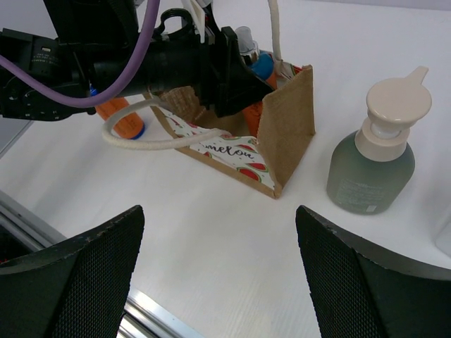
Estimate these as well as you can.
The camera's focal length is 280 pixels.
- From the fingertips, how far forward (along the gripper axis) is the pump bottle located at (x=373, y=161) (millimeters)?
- around 105 millimeters
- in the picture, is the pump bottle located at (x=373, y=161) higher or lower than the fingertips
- higher
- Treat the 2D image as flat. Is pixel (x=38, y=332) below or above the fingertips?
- below
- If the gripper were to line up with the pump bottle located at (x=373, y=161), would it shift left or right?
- right
